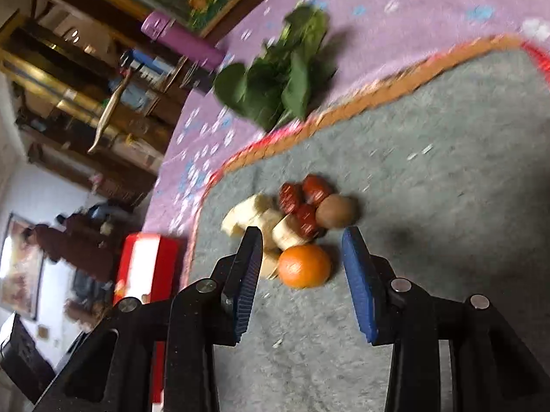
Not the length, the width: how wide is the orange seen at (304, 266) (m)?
Around 0.036 m, I'd say.

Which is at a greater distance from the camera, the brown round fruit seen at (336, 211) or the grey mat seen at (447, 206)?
Farther: the brown round fruit

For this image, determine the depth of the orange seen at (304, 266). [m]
The depth is 0.154 m.

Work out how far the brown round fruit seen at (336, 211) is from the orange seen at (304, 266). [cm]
About 3.9 cm.

